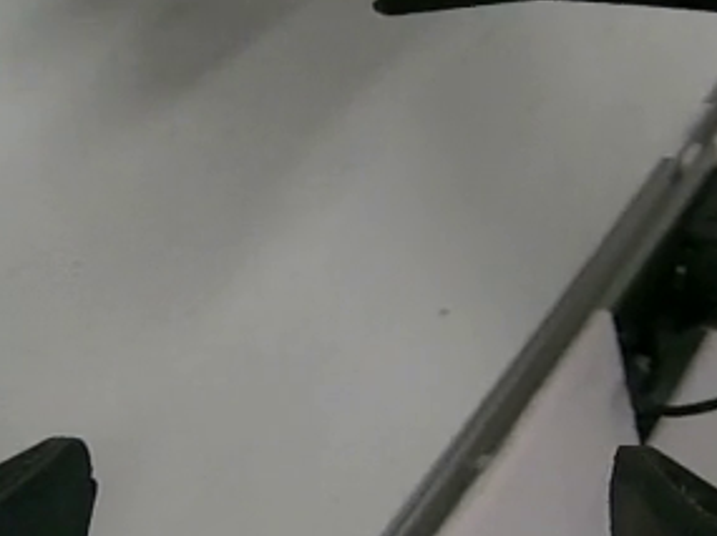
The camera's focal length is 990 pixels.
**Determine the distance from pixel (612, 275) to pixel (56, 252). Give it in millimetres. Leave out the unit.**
388

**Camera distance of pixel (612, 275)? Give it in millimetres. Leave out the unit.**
606

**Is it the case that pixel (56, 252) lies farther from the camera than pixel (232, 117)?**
no

